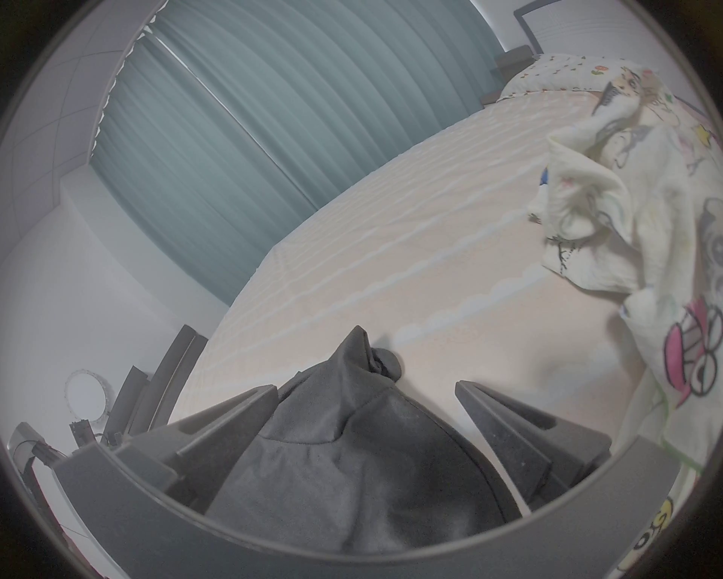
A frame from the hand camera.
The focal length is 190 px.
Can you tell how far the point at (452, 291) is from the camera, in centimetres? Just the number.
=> 16
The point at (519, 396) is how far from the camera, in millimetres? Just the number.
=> 81
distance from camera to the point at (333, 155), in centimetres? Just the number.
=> 110
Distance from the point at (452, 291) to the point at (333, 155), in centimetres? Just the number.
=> 130
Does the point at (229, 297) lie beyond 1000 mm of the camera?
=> yes
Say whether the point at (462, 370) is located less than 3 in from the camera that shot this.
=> no
